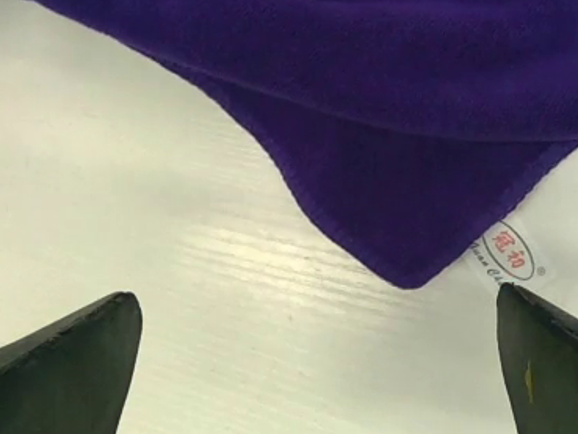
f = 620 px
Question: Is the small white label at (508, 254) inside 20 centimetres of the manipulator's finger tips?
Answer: Yes.

